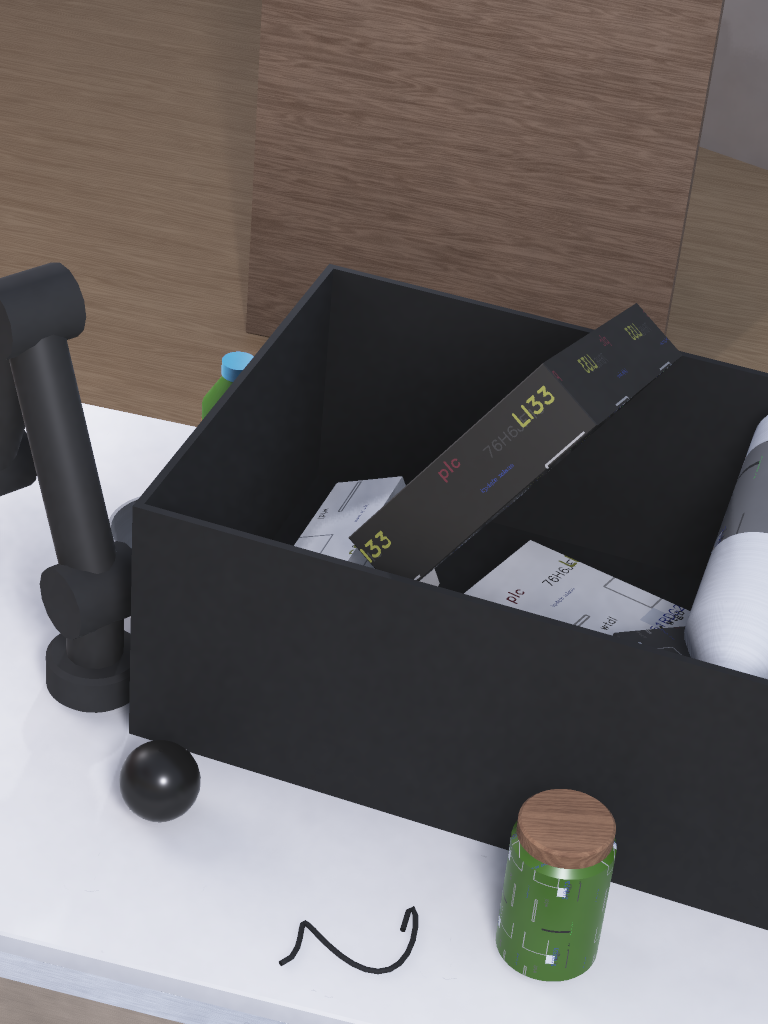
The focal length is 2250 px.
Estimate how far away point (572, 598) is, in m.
1.850
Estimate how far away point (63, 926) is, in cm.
159.9
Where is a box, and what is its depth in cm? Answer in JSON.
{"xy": [515, 445], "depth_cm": 159.6}
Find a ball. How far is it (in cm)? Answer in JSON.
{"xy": [159, 781], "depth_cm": 165.3}
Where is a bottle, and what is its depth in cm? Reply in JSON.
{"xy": [737, 576], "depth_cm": 167.4}
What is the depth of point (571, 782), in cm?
163.8
